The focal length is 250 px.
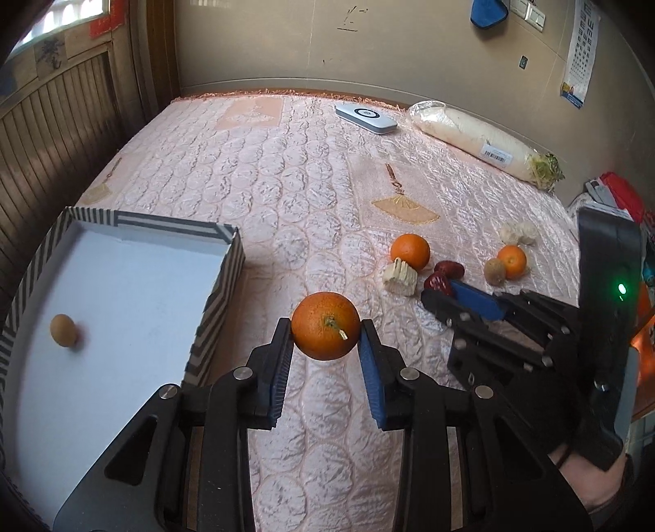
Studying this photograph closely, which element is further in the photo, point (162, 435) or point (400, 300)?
point (400, 300)

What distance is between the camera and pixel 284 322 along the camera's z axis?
4.45 inches

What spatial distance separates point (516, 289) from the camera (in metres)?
0.206

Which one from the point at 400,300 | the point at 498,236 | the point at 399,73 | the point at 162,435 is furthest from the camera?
the point at 399,73

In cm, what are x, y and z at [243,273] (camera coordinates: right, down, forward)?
(-6.0, 0.4, 18.4)

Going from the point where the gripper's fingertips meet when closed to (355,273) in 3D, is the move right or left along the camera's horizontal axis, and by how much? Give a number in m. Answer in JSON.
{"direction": "right", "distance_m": 0.025}

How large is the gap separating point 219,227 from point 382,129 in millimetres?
295

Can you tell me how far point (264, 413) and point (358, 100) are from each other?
55.0 cm

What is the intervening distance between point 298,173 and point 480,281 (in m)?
0.217

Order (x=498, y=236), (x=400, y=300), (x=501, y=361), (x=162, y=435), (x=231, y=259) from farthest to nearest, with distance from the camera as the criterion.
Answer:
(x=498, y=236) → (x=400, y=300) → (x=231, y=259) → (x=501, y=361) → (x=162, y=435)

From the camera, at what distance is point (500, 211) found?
0.277m

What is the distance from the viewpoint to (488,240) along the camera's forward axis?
0.243m

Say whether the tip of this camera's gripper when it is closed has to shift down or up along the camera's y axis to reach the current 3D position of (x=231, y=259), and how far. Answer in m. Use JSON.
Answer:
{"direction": "up", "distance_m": 0.040}

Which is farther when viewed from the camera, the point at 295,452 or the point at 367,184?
the point at 367,184

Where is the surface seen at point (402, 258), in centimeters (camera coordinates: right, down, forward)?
(6.0, -0.7, 18.6)

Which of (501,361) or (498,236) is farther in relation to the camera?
(498,236)

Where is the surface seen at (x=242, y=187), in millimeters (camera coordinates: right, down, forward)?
(-82, -82, 240)

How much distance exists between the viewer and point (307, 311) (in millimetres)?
108

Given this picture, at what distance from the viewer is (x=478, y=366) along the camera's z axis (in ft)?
0.338

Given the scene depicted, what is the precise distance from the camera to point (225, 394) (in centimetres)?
6.7

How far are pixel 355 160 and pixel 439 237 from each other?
140 millimetres

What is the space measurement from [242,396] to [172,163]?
0.305 m

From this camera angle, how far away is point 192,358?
112 mm

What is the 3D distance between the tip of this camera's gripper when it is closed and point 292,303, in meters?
0.050

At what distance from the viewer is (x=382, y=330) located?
172 millimetres

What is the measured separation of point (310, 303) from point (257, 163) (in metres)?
0.218

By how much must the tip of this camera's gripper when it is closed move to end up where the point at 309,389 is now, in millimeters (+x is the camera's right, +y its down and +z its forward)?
(-8, 41, 13)
